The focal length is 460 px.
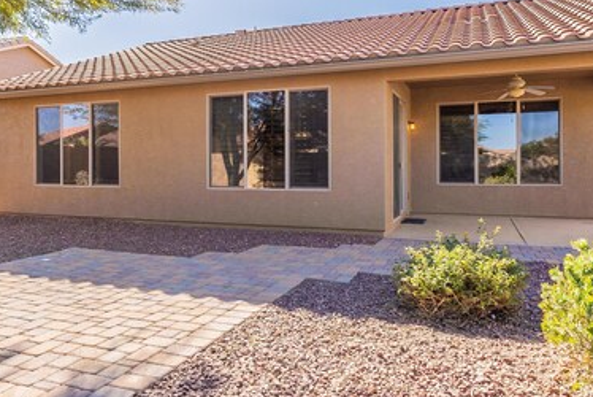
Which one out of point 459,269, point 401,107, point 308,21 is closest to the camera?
point 459,269

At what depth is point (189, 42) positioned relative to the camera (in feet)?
46.0

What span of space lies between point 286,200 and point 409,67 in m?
3.30

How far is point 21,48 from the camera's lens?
18.2 meters

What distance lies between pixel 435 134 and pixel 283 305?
24.3ft

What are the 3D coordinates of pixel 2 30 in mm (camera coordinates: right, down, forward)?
(-4645, -2660, 7042)

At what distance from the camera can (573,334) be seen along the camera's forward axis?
267cm

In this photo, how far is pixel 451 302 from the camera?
4180 mm

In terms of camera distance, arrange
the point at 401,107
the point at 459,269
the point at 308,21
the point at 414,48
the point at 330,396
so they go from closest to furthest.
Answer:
the point at 330,396
the point at 459,269
the point at 414,48
the point at 401,107
the point at 308,21

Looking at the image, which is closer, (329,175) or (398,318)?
(398,318)

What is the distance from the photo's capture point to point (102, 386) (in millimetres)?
3041

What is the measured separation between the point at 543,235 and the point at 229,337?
21.0 feet

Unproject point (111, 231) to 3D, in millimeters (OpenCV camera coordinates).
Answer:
(-3701, 617, 9262)

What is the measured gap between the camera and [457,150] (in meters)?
10.6

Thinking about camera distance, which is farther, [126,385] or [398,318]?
[398,318]

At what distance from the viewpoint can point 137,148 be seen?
990 cm

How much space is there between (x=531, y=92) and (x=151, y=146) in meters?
8.14

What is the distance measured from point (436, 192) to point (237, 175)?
15.8 feet

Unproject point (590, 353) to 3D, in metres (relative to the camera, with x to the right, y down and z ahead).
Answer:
(1.62, 0.84, 2.58)

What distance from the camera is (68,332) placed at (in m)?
3.99

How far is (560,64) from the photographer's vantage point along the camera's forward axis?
6.82 metres

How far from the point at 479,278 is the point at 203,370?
2.52 metres

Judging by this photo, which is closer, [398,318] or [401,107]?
[398,318]
